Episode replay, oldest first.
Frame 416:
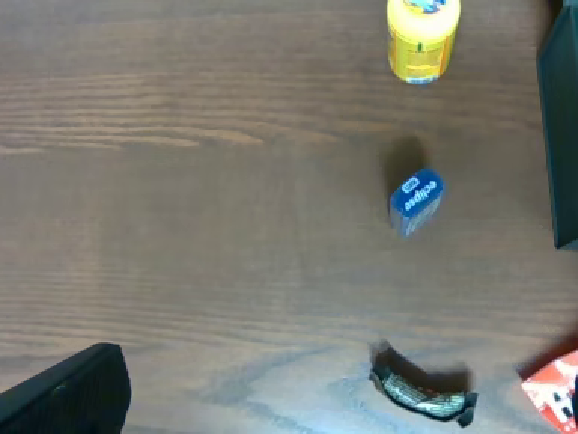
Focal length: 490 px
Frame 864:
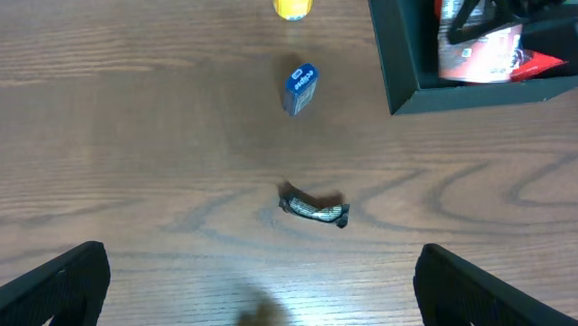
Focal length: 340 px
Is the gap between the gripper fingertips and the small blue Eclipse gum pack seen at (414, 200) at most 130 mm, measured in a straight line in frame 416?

no

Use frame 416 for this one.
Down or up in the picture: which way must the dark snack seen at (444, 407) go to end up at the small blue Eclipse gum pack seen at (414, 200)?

up

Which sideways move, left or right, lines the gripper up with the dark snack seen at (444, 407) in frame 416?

right

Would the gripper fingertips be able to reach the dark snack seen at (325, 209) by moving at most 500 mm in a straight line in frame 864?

yes

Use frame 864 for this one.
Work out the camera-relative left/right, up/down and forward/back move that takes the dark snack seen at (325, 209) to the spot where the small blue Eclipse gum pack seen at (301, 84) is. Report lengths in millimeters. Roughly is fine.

left: 30 mm; up: 141 mm; back: 11 mm

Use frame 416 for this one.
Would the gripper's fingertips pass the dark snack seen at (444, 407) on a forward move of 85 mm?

no

